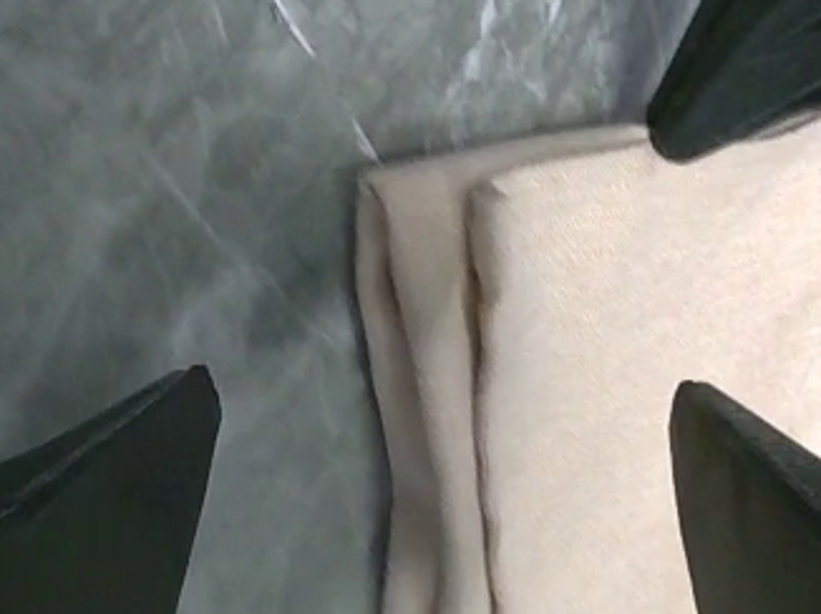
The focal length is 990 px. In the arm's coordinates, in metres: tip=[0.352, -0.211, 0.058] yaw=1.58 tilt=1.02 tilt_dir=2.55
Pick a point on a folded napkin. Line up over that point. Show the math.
Folded napkin: at (734, 283)
Going straight down, the gripper lands at: (277, 360)
Error right in the image ≈ 0.138 m
Error up in the image ≈ 0.006 m
Image right, in the arm's axes = (cos(yaw), sin(yaw)) = (cos(1.58), sin(1.58)) = (-0.009, 1.000)
Image up, in the arm's axes = (-sin(yaw), cos(yaw)) = (-1.000, -0.009)
Move = error right · image right + error up · image up = 0.138 · (-0.009, 1.000) + 0.006 · (-1.000, -0.009) = (-0.007, 0.138) m
Goal = tip + move = (0.352, -0.211) + (-0.007, 0.138) = (0.345, -0.073) m
Length of the move = √((-0.007)² + 0.138²) = 0.138 m
Lined up already (within 0.02 m)? 0.138 ≥ 0.02, so no
